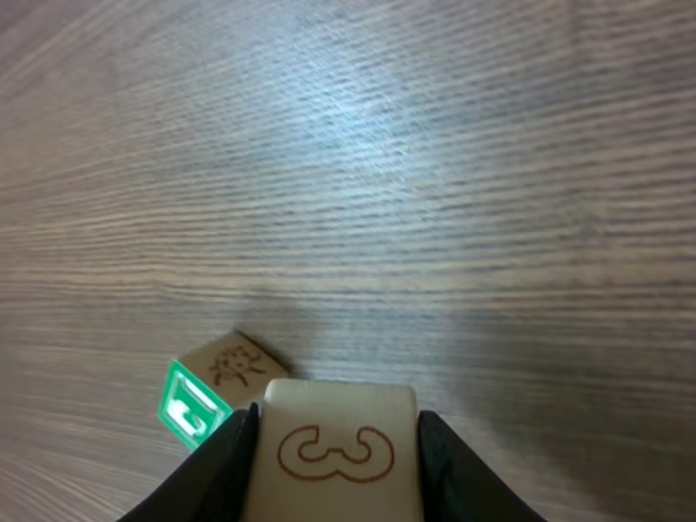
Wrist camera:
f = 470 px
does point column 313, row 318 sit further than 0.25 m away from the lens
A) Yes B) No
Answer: B) No
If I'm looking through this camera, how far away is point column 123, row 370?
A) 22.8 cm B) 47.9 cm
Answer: A) 22.8 cm
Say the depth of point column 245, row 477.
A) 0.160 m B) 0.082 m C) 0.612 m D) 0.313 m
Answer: B) 0.082 m
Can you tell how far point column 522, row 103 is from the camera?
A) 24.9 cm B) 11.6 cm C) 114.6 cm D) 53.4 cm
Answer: B) 11.6 cm
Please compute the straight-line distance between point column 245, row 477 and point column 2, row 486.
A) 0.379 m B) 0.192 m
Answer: A) 0.379 m
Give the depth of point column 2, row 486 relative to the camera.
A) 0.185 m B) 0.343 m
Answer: B) 0.343 m
